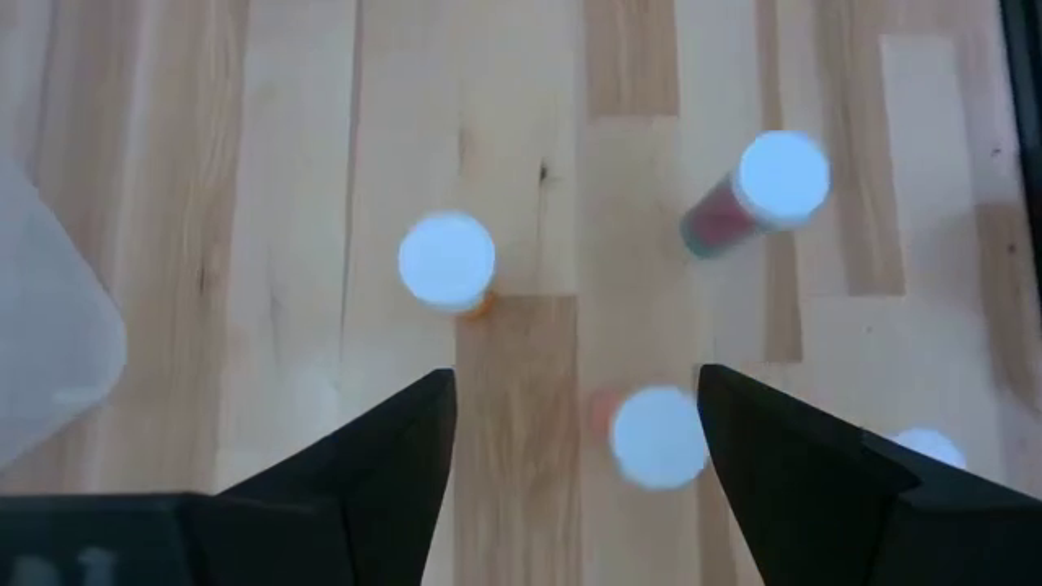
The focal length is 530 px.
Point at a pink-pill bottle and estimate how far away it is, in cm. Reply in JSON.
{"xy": [769, 196], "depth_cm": 14.5}
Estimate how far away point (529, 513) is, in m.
0.190
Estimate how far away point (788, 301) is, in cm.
20.4
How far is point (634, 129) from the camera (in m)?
0.212
